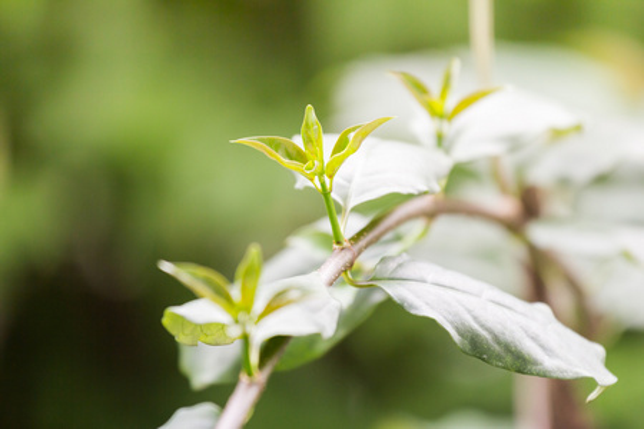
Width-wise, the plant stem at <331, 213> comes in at 0.002 m.
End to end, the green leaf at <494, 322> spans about 0.064 m.
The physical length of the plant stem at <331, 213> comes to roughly 0.018 m.
